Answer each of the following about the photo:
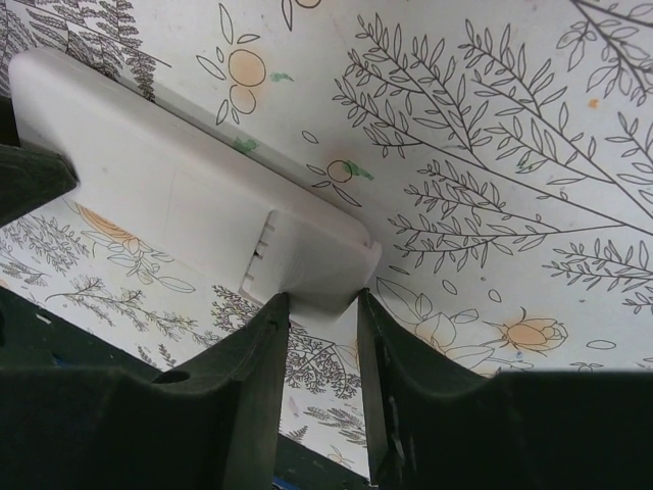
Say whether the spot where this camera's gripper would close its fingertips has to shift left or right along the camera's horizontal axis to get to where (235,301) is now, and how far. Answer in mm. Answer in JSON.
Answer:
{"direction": "left", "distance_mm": 41}

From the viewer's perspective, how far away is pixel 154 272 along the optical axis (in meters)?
0.194

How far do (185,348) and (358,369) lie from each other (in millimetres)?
102

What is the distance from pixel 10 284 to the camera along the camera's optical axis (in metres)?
0.248

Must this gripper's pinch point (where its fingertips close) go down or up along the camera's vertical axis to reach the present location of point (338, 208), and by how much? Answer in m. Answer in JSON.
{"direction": "up", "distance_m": 0.033}

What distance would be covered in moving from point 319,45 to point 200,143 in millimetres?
49

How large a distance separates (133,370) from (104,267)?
3.56 inches

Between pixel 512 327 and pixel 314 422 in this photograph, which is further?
pixel 314 422

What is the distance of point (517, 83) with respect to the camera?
102mm

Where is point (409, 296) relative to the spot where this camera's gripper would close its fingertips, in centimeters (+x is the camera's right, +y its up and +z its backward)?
(3.3, 0.1, -0.3)

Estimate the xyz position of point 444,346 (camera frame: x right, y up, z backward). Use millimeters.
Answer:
(47, -39, -160)

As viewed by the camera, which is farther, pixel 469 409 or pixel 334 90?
pixel 334 90

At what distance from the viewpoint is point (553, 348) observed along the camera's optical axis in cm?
14.4

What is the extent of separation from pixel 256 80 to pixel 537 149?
0.278 ft

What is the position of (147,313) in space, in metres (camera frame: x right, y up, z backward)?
(-0.097, -0.035, -0.216)

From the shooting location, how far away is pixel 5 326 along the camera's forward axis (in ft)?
0.954

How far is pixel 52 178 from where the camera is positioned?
0.454 ft

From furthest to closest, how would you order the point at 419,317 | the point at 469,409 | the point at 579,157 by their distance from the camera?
the point at 419,317, the point at 579,157, the point at 469,409

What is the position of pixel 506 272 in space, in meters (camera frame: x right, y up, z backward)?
(0.060, -0.008, -0.133)

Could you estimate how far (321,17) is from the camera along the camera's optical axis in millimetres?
109

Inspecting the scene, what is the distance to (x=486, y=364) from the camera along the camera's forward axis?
0.159m

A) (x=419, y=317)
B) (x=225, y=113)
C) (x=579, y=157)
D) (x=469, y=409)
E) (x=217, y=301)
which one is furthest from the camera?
(x=217, y=301)

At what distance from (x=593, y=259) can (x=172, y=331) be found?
196 mm

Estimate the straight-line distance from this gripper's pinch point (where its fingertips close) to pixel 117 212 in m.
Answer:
0.085

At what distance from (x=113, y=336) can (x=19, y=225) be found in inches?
3.17

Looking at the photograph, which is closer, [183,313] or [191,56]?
[191,56]

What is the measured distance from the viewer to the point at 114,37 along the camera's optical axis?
13.2cm
